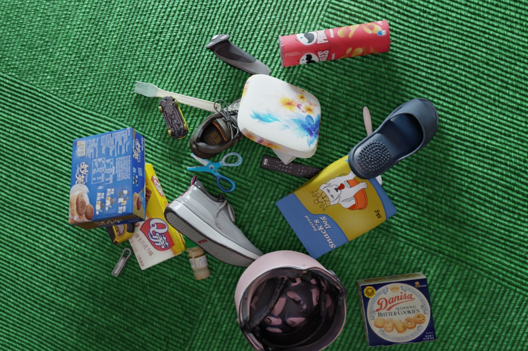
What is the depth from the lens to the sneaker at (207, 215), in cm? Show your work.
Edge pixels: (179, 196), (257, 258)
True span parallel to the image plane ≈ 23.0 cm
Span in the image = √((257 − 179)² + (258 − 196)²) = 100 px
Focal length ≈ 460 px
Distance from the camera = focal length × true span ÷ span in the image = 460 × 23.0 ÷ 100 = 105.8 cm
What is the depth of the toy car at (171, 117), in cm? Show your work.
Edge pixels: (164, 96), (182, 138)
True span parallel to the image plane ≈ 10.7 cm
Span in the image = √((182 − 164)² + (138 − 96)²) = 46 px
Distance from the camera = focal length × true span ÷ span in the image = 460 × 10.7 ÷ 46 = 107.0 cm
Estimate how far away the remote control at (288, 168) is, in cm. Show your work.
Edge pixels: (261, 161), (316, 174)
True span parallel to the image plane ≈ 13.0 cm
Span in the image = √((316 − 261)² + (174 − 161)²) = 57 px
Distance from the camera = focal length × true span ÷ span in the image = 460 × 13.0 ÷ 57 = 104.9 cm
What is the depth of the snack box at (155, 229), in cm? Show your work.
Edge pixels: (145, 163), (182, 252)
True span parallel to the image plane ≈ 22.9 cm
Span in the image = √((182 − 145)² + (252 − 163)²) = 96 px
Distance from the camera = focal length × true span ÷ span in the image = 460 × 22.9 ÷ 96 = 109.7 cm
